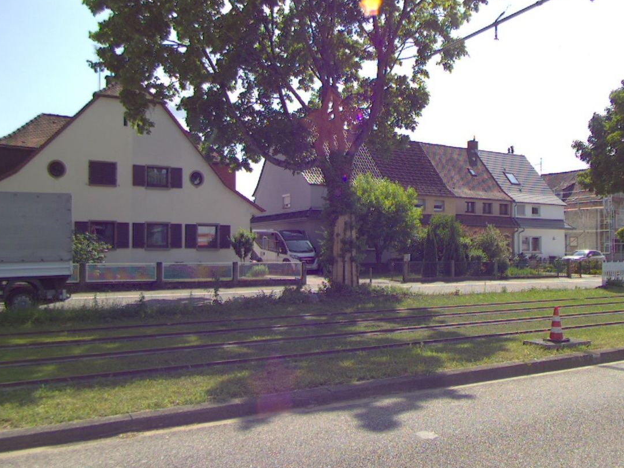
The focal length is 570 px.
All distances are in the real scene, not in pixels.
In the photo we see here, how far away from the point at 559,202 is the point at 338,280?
3888 centimetres

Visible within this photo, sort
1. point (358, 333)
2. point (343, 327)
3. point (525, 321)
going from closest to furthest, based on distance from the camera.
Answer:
1. point (358, 333)
2. point (343, 327)
3. point (525, 321)

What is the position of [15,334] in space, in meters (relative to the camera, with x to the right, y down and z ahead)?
(-5.20, 1.71, 10.09)

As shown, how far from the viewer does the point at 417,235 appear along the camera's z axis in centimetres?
3505

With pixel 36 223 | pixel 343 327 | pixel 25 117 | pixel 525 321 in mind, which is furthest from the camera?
pixel 25 117

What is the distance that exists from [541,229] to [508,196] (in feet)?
16.3

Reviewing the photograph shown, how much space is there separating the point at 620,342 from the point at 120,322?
29.6 feet

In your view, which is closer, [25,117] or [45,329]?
[45,329]

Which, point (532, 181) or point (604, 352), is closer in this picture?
point (604, 352)

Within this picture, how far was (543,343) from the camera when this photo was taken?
8283 mm

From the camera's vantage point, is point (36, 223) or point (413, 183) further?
point (413, 183)

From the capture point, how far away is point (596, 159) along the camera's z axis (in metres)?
25.6

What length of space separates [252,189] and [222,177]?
42.2 ft

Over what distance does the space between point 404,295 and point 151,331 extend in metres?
8.55

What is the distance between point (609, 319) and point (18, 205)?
13.4 meters

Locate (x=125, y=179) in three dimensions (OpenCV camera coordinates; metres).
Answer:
(-9.04, -2.52, 27.90)

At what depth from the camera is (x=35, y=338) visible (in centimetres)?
937

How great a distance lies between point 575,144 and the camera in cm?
2728

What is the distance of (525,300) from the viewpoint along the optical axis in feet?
52.8

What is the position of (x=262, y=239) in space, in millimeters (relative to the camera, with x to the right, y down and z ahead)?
(-3170, 341, 37088)

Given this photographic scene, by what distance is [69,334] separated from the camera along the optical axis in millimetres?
10219

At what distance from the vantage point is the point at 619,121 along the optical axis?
26.7 meters

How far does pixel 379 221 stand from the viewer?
35.3 metres
